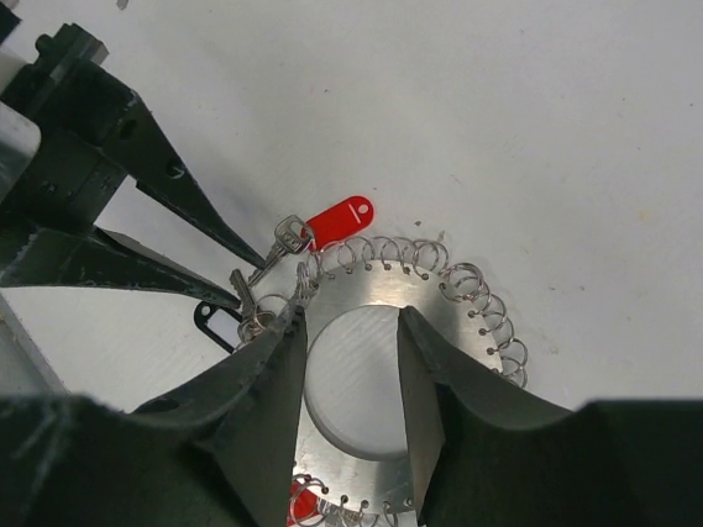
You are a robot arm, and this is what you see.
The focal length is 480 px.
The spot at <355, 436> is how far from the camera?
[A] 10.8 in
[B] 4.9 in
A
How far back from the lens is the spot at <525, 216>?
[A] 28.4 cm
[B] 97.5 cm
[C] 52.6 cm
A
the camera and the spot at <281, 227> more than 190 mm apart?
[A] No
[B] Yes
B
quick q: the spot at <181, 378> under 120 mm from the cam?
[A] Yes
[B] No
B
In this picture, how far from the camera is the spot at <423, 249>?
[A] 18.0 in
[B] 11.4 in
B
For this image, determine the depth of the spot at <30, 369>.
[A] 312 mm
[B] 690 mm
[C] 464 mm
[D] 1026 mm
A
